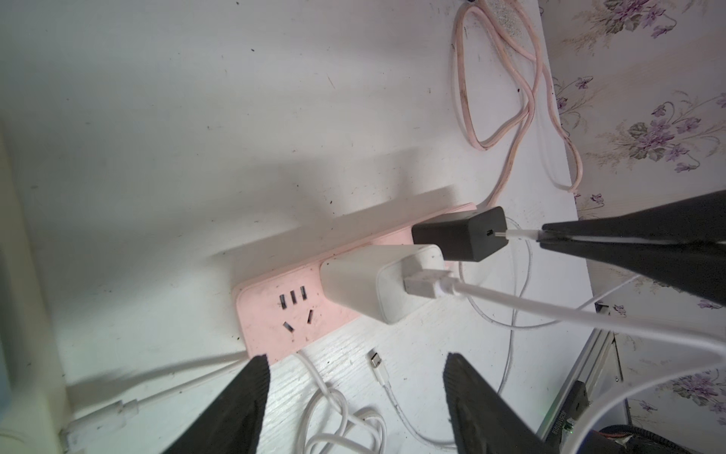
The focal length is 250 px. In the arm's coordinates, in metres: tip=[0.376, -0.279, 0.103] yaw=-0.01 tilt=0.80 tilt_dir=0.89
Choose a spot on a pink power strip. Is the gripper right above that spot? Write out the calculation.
Pink power strip: at (286, 313)
Where the gripper would land: (299, 328)
Error right in the picture ≈ -0.008 m
Error up in the picture ≈ 0.010 m
Picture right, in the arm's axes = (cos(yaw), sin(yaw)) = (cos(-0.01), sin(-0.01)) = (1.000, -0.010)
Picture up, in the arm's axes = (-sin(yaw), cos(yaw)) = (0.010, 1.000)
Move = error right × picture right + error up × picture up = -0.008 × (1.000, -0.010) + 0.010 × (0.010, 1.000) = (-0.008, 0.010) m
Goal = tip + move = (0.376, -0.279) + (-0.008, 0.010) = (0.368, -0.269) m
Length of the move = √((-0.008)² + 0.010²) = 0.013 m
Lined up (within 0.02 m)? 0.013 < 0.02, so yes
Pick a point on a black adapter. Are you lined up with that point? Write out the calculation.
Black adapter: at (462, 232)
Where the gripper would land: (299, 328)
Error right in the picture ≈ 0.092 m
Error up in the picture ≈ 0.054 m
Picture right, in the arm's axes = (cos(yaw), sin(yaw)) = (cos(-0.01), sin(-0.01)) = (1.000, -0.010)
Picture up, in the arm's axes = (-sin(yaw), cos(yaw)) = (0.010, 1.000)
Move = error right × picture right + error up × picture up = 0.092 × (1.000, -0.010) + 0.054 × (0.010, 1.000) = (0.093, 0.053) m
Goal = tip + move = (0.376, -0.279) + (0.093, 0.053) = (0.469, -0.226) m
Length of the move = √(0.093² + 0.053²) = 0.107 m
Lined up (within 0.02 m)? 0.107 ≥ 0.02, so no
